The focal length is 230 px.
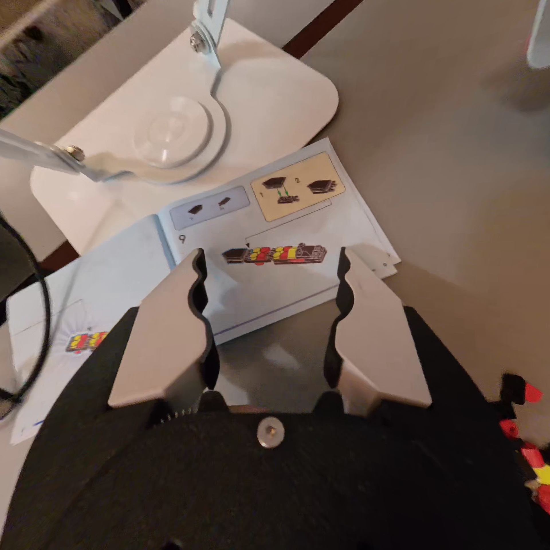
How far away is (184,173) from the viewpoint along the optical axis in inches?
6.72

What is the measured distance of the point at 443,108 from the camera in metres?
0.16

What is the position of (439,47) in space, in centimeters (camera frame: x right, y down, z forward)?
(12.5, -17.2, 17.5)

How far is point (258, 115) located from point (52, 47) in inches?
81.75

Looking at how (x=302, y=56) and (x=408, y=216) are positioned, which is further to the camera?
(x=302, y=56)

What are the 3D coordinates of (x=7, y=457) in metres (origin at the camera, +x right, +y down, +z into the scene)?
(-0.172, 0.118, 0.149)

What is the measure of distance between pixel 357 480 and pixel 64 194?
255 mm

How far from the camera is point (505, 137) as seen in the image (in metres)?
0.15

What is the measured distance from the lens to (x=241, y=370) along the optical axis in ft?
0.47

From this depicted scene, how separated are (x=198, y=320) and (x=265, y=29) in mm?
261

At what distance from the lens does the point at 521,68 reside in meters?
0.16

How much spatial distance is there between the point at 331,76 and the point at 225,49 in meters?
0.10

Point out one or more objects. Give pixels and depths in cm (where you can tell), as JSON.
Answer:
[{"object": "open instruction booklet", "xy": [285, 285], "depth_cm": 15.1}, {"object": "black cable", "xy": [44, 297]}, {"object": "grey table", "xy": [446, 178], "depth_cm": 15.3}]

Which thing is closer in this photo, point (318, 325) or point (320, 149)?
point (318, 325)

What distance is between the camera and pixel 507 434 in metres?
0.12

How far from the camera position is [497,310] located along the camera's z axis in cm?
13.2

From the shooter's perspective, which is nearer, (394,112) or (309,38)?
(394,112)

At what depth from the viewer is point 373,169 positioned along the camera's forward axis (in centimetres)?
16.1
